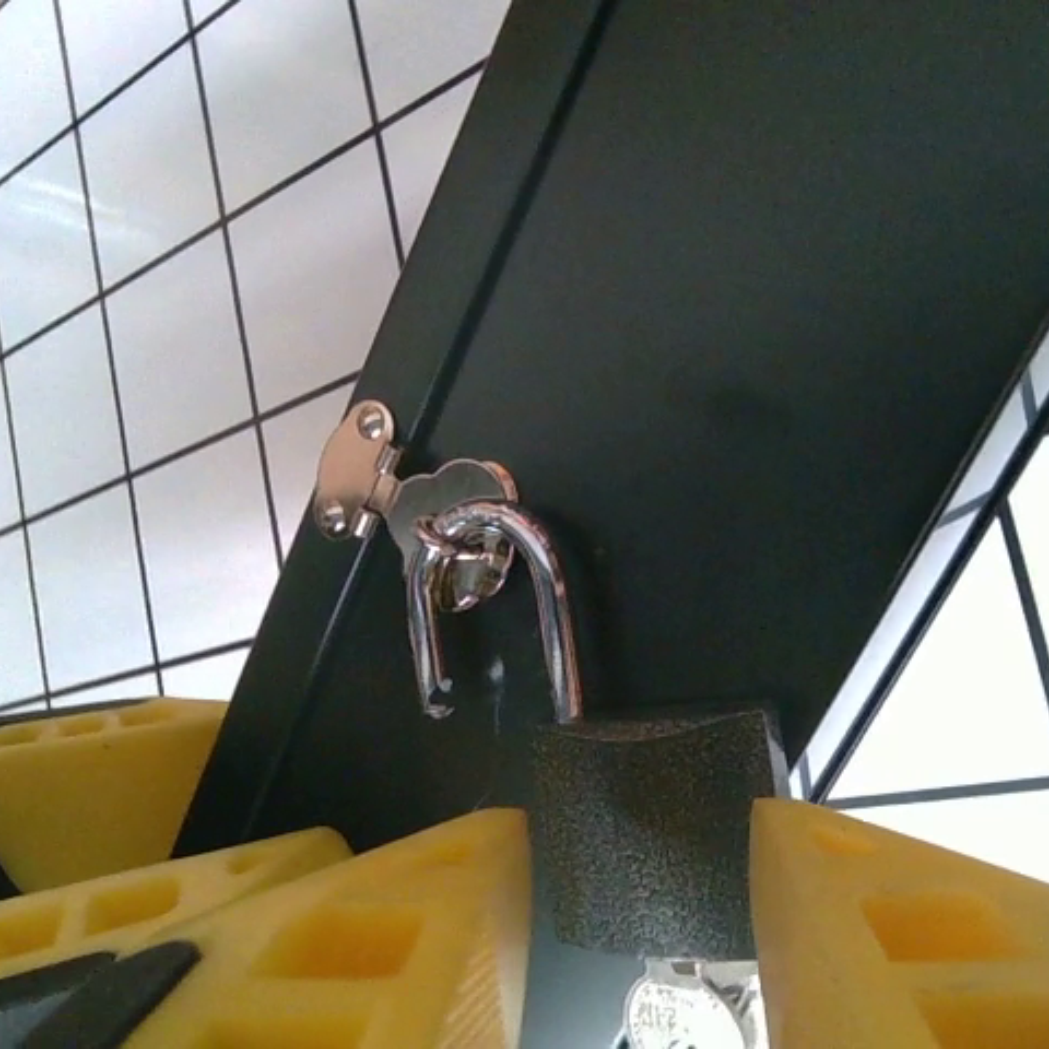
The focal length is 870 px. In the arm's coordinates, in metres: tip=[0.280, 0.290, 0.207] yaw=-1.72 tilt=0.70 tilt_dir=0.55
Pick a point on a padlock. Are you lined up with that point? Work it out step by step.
Padlock: at (652, 809)
Where the gripper would land if lowered straight down: (666, 834)
Offset right in the image ≈ -0.002 m
Offset up in the image ≈ 0.003 m
Image right, in the arm's axes = (cos(yaw), sin(yaw)) = (cos(-1.72), sin(-1.72)) = (-0.149, -0.989)
Image up, in the arm's axes = (-sin(yaw), cos(yaw)) = (0.989, -0.149)
Move = offset right * image right + offset up * image up = -0.002 * (-0.149, -0.989) + 0.003 * (0.989, -0.149) = (0.003, 0.002) m
Goal = tip + move = (0.280, 0.290) + (0.003, 0.002) = (0.283, 0.292) m
Distance to move = sqrt(0.003^2 + 0.002^2) = 0.004 m
Lined up (within 0.02 m)? 0.004 < 0.02, so yes
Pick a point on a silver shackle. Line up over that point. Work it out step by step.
Silver shackle: at (551, 597)
Where the gripper would land if lowered straight down: (666, 834)
Offset right in the image ≈ -0.017 m
Offset up in the image ≈ 0.028 m
Image right, in the arm's axes = (cos(yaw), sin(yaw)) = (cos(-1.72), sin(-1.72)) = (-0.149, -0.989)
Image up, in the arm's axes = (-sin(yaw), cos(yaw)) = (0.989, -0.149)
Move = offset right * image right + offset up * image up = -0.017 * (-0.149, -0.989) + 0.028 * (0.989, -0.149) = (0.030, 0.013) m
Goal = tip + move = (0.280, 0.290) + (0.030, 0.013) = (0.310, 0.303) m
Distance to move = sqrt(0.030^2 + 0.013^2) = 0.033 m
Lined up already (within 0.02 m)? 0.033 >= 0.02, so no
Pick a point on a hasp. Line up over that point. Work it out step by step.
Hasp: at (368, 486)
Where the gripper would land if lowered straight down: (666, 834)
Offset right in the image ≈ -0.051 m
Offset up in the image ≈ 0.045 m
Image right, in the arm's axes = (cos(yaw), sin(yaw)) = (cos(-1.72), sin(-1.72)) = (-0.149, -0.989)
Image up, in the arm's axes = (-sin(yaw), cos(yaw)) = (0.989, -0.149)
Move = offset right * image right + offset up * image up = -0.051 * (-0.149, -0.989) + 0.045 * (0.989, -0.149) = (0.052, 0.044) m
Goal = tip + move = (0.280, 0.290) + (0.052, 0.044) = (0.332, 0.334) m
Distance to move = sqrt(0.052^2 + 0.044^2) = 0.068 m
Lined up already (within 0.02 m)? 0.068 >= 0.02, so no
